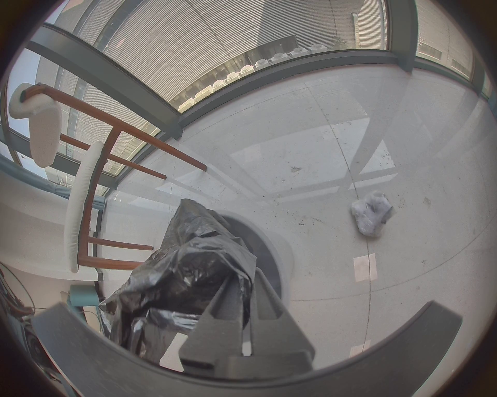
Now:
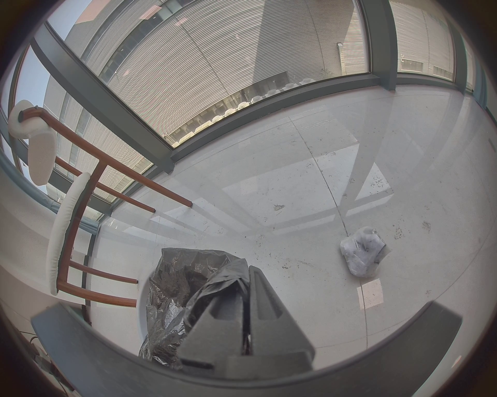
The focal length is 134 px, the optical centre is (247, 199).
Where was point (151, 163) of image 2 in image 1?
[159, 130]
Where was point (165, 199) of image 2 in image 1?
[176, 165]
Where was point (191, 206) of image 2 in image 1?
[205, 169]
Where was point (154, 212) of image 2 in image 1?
[166, 179]
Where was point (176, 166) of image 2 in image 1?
[184, 132]
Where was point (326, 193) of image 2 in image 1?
[340, 159]
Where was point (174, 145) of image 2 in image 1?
[180, 110]
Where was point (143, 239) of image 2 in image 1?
[155, 206]
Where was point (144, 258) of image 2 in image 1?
[159, 224]
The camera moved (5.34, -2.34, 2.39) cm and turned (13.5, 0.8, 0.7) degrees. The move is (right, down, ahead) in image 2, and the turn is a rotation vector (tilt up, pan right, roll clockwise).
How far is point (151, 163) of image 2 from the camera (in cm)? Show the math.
Same point in image 1: (159, 130)
Lens distortion: too large to triangulate
Estimated depth ≈ 91.8 cm
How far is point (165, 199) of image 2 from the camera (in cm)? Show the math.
Same point in image 1: (176, 165)
Lens distortion: too large to triangulate
Estimated depth ≈ 70.8 cm
